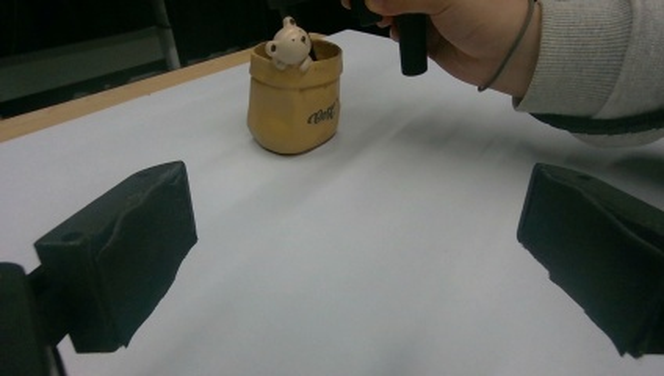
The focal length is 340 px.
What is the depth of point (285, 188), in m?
0.261
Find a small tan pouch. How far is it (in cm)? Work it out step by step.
Location: (293, 97)
Edge pixels: (250, 94), (339, 97)
Size in pixels = √((339 - 250)² + (97 - 94)²) = 89 px
Real size ≈ 7.5 cm
Distance = focal length × real size / size in pixels = 340 × 7.5 / 89 = 28.7 cm
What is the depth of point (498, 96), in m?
0.423
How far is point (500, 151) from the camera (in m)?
0.318
